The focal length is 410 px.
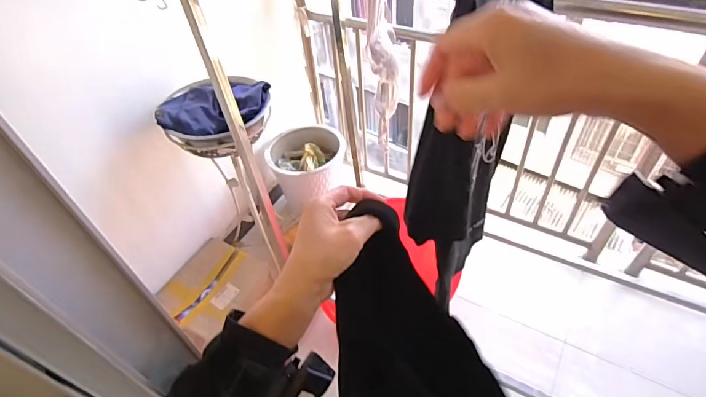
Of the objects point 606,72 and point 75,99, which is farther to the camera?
point 75,99

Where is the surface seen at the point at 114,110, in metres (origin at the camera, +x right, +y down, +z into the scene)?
(-0.740, -0.271, 1.282)

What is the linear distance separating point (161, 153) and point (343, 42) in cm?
74.6

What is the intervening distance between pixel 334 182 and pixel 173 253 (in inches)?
27.29

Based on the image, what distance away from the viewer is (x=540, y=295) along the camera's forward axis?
59.90 inches

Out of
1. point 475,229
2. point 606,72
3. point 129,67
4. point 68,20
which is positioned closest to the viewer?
point 606,72

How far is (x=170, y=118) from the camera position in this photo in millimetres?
1190

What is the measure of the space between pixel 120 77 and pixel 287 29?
65.9 centimetres

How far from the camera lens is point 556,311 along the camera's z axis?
4.844 feet

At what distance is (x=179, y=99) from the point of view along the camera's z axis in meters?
1.25

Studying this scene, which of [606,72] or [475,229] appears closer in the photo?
[606,72]

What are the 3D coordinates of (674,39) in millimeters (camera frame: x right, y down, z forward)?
(839, -415, 1080)

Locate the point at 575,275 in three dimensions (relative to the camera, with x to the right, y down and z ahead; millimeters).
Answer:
(771, 266, 1435)

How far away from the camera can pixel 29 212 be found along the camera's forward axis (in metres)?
0.23

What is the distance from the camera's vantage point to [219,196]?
163.0cm

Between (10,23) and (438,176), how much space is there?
110.7 cm

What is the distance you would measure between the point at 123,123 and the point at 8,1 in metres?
0.43

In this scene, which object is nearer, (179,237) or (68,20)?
(68,20)

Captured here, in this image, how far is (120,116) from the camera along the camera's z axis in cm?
130.5

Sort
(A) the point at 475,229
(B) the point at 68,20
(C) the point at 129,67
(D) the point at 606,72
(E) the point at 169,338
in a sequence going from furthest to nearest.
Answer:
(C) the point at 129,67 > (B) the point at 68,20 > (A) the point at 475,229 > (E) the point at 169,338 > (D) the point at 606,72

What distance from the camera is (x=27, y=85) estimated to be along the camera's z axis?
105.3 centimetres

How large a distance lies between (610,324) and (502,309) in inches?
14.57

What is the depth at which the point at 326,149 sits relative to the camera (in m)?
1.97
